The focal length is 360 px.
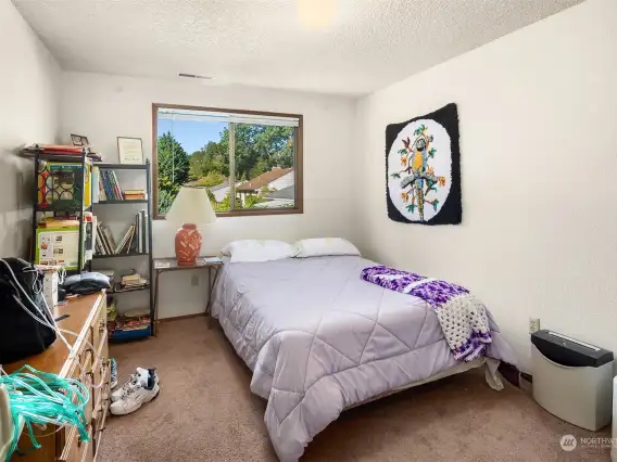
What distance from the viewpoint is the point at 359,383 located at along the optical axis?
1.88 meters

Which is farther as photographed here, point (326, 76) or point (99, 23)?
point (326, 76)

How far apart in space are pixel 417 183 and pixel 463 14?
144 centimetres

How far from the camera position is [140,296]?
3.43 m

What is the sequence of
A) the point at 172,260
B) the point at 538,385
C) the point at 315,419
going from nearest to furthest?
the point at 315,419 < the point at 538,385 < the point at 172,260

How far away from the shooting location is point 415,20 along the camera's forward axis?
235cm

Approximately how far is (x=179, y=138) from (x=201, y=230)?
96 centimetres

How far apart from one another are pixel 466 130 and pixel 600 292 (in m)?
1.48

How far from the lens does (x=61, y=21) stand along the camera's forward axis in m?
2.25

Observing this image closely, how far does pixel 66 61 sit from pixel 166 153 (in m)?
1.08

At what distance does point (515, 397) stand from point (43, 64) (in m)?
3.94

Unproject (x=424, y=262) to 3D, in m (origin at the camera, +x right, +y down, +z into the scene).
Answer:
(1.08, 0.30, 3.45)

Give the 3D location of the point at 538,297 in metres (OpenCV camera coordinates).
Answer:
(1.54, 0.45, 2.51)

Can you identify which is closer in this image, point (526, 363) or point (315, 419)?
point (315, 419)

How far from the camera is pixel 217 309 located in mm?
3309

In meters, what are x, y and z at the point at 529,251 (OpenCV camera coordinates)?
(1.51, 0.14, 2.55)

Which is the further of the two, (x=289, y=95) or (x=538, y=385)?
(x=289, y=95)

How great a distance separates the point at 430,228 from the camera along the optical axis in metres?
3.35

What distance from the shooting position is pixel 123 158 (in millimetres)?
3232

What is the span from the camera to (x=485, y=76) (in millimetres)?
2806

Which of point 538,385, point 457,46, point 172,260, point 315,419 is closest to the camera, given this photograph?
point 315,419

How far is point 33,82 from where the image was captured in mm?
2355

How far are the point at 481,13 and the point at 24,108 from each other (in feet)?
9.49
